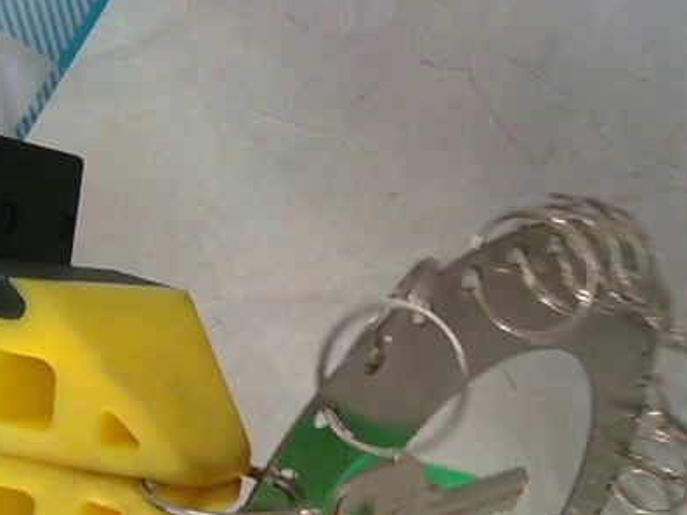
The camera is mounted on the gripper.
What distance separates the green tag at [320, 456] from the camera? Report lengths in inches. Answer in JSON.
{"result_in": 3.8}
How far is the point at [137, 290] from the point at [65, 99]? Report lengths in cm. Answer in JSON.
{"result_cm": 49.9}
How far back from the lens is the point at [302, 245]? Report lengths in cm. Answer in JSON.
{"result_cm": 32.1}
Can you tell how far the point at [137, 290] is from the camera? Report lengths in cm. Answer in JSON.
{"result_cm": 10.8}
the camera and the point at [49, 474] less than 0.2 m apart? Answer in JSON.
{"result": true}
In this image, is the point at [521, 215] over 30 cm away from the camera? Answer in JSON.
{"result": false}
